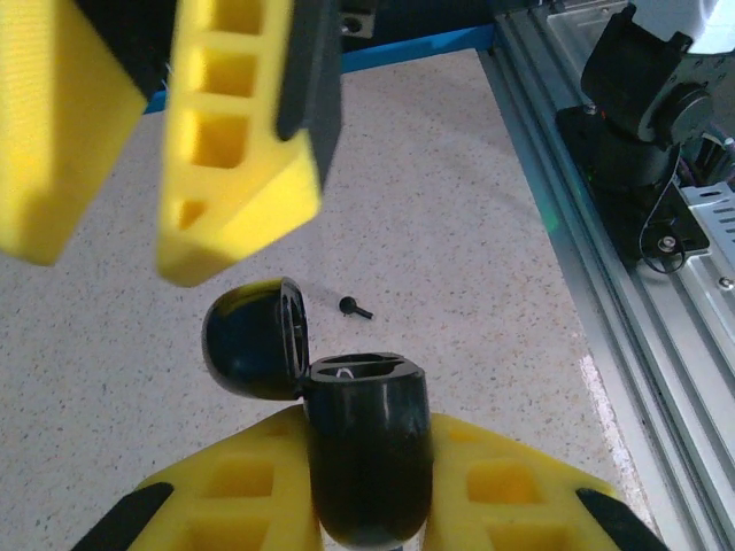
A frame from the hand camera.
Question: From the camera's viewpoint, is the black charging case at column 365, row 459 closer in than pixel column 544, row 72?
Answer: Yes

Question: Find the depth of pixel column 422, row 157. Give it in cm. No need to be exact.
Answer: 48 centimetres or so.

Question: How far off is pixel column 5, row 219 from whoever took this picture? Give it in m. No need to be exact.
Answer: That's 0.08 metres.

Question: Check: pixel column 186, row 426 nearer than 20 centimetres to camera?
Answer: No

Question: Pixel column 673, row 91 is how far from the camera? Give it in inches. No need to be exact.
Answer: Its depth is about 12 inches.

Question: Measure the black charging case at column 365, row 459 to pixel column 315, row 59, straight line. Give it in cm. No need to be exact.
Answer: Straight line: 7 centimetres.

